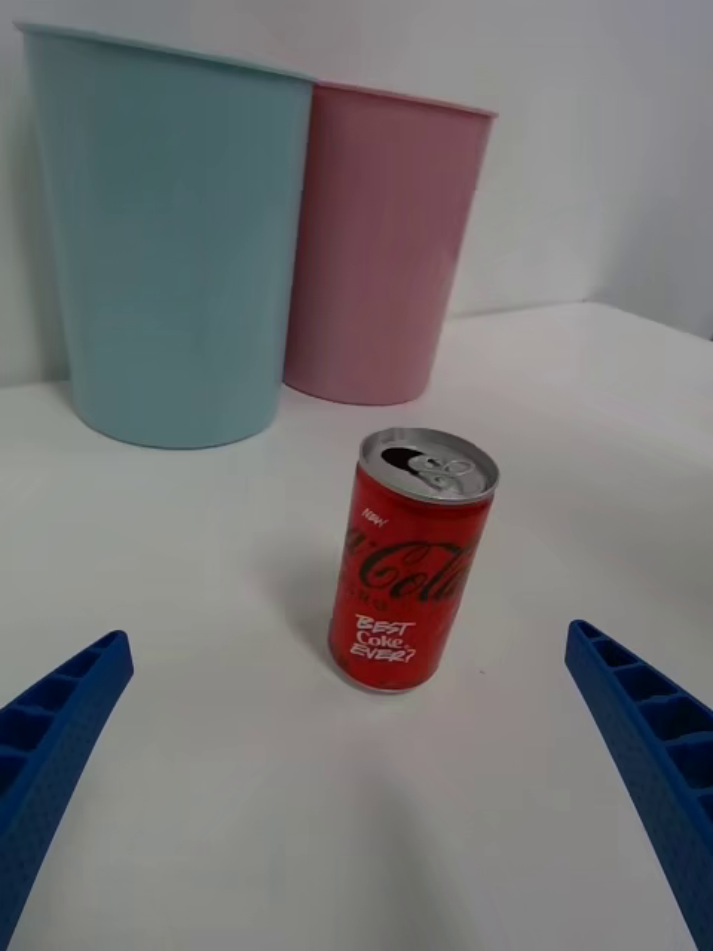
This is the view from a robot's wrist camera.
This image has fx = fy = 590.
**Question:** Is the small red aluminum can more than 10 cm wide, edge to edge?
**Answer:** No.

**Question:** How far off is the small red aluminum can at (x=409, y=565) from the light blue bin at (x=159, y=247)?
**Answer:** It's about 23.0 cm.

**Question:** Give me the longest visible dimension of the small red aluminum can.
**Answer:** I'd put the small red aluminum can at 11.1 cm.

